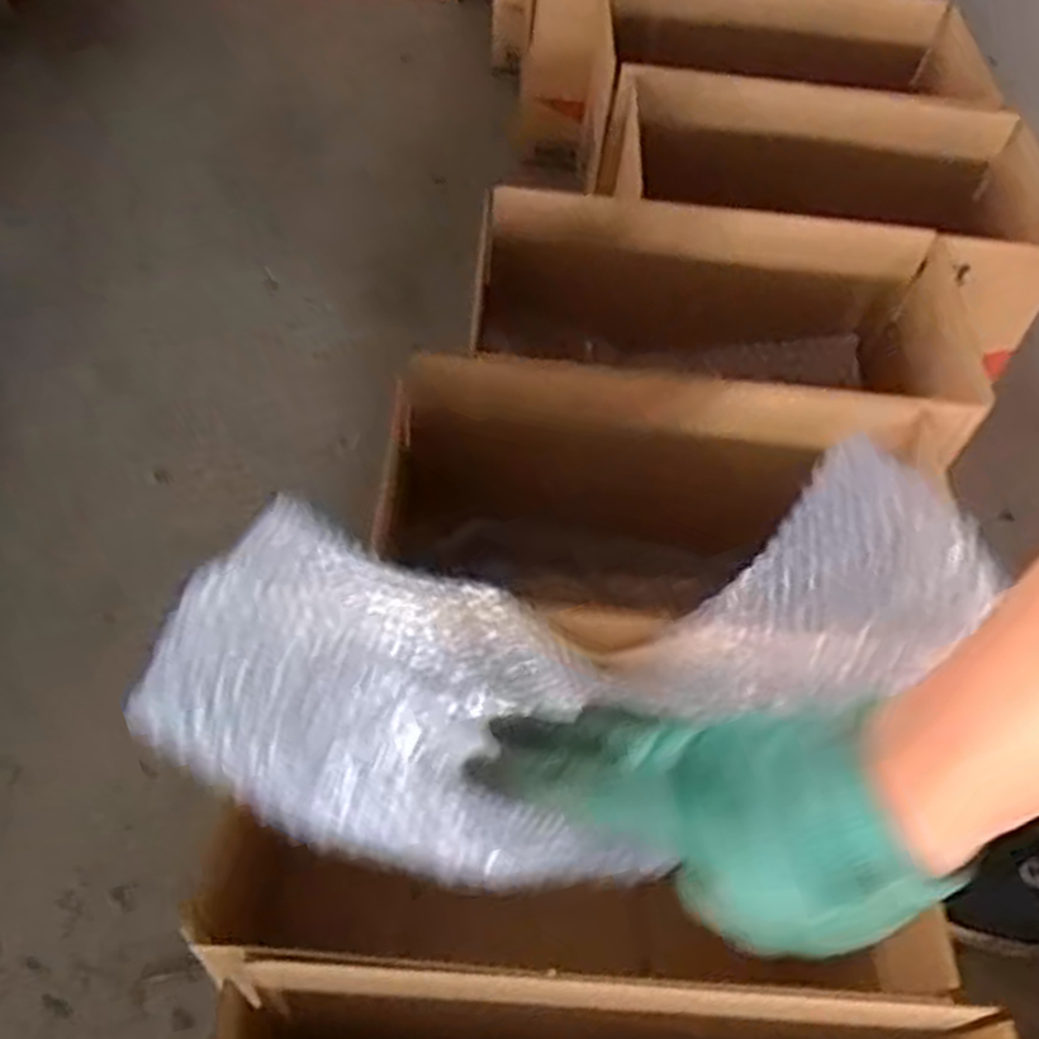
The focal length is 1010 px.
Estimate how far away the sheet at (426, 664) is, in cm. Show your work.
Edges: (125, 703), (981, 621)
True size ≈ 37.9 cm
Size in pixels = sqrt((981 - 125)^2 + (703 - 621)^2) = 860 px
Distance = focal length * true size / size in pixels = 1010 * 37.9 / 860 = 44.5 cm
